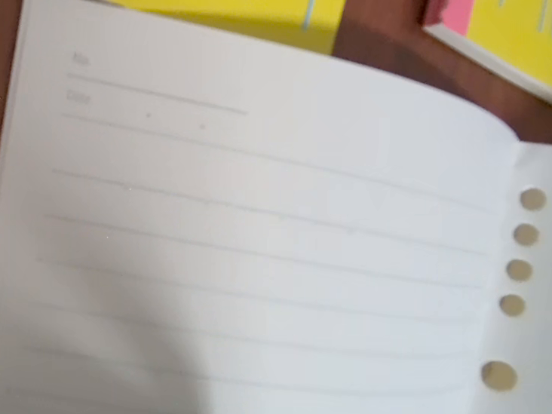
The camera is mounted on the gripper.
Taking 27 cm as the threshold, is the spot at pixel (327,111) beyond it from the camera? Yes or no?
=> No.
What is the distance between the camera and the spot at pixel (91,44)? No need to be exact. Answer in a sentence.
=> The spot at pixel (91,44) sits 9 cm from the camera.
Which lies at a shorter distance from the camera: the spot at pixel (466,179) or the spot at pixel (111,26)? Answer in a sentence.
=> In the depth comparison of the spot at pixel (466,179) and the spot at pixel (111,26), the closer one is the spot at pixel (111,26).
